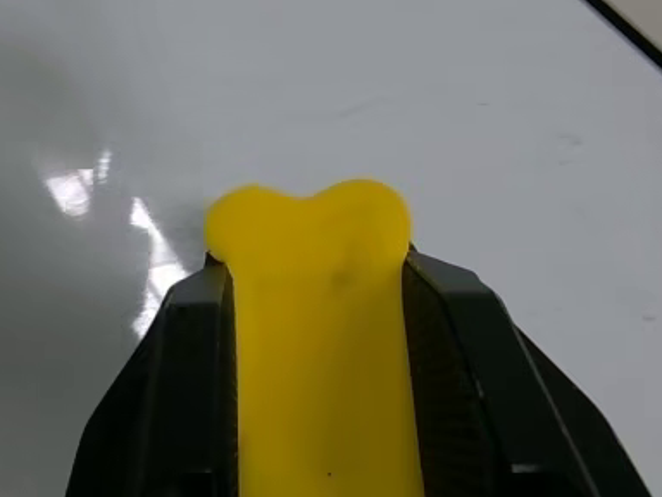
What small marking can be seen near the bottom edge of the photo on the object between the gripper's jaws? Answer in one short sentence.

There is a tiny dark dot on it.

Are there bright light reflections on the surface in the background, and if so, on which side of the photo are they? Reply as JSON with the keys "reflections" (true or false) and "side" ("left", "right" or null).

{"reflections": true, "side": "left"}

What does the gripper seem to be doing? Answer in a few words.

Holding a yellow bone-shaped object

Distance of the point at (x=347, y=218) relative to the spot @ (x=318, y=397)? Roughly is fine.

1 inch

